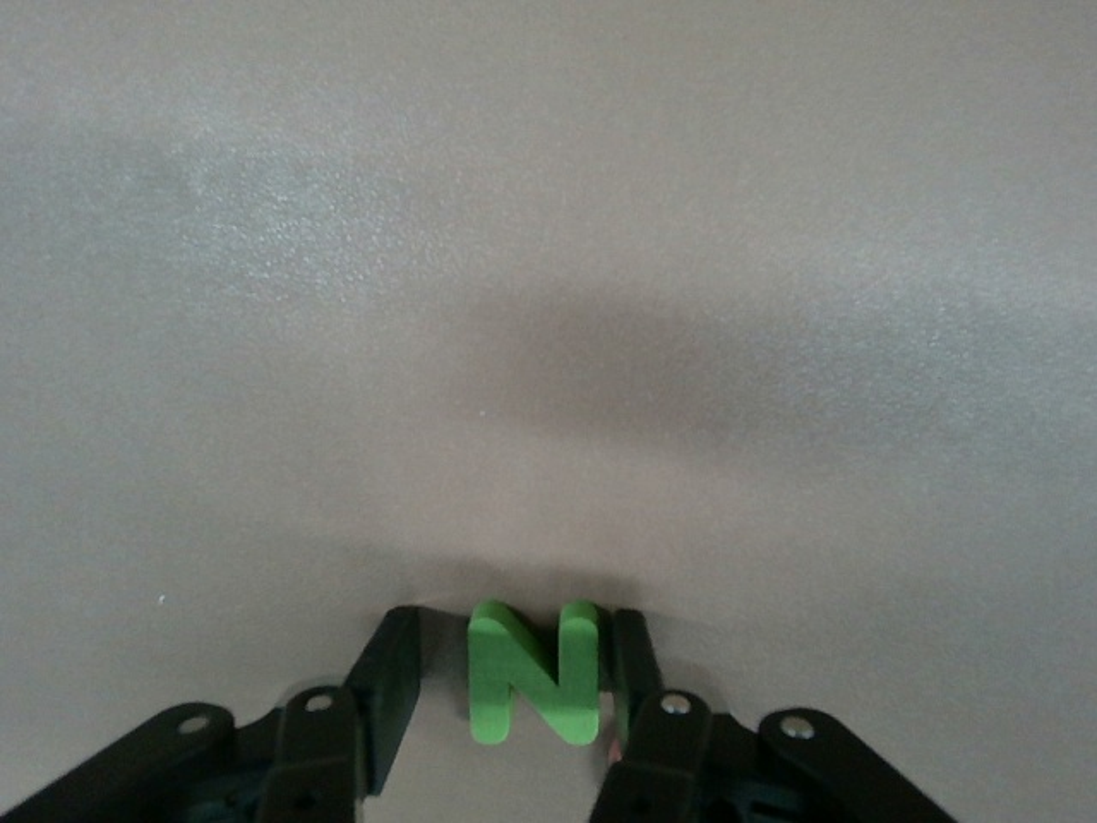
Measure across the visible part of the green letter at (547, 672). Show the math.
Real size ≈ 2.9 cm
Opposite edges: (470, 672), (597, 672)
Size in pixels = 597 − 470 = 127 px
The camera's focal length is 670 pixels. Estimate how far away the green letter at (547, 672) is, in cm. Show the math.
Depth = focal length × real size / size in pixels = 670 × 2.9 / 127 = 15.3 cm
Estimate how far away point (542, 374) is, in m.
0.14
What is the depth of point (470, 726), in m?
0.16
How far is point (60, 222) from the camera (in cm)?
14.1
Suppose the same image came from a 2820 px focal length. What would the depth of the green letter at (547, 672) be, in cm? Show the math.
Depth = focal length × real size / size in pixels = 2820 × 2.9 / 127 = 64.4 cm
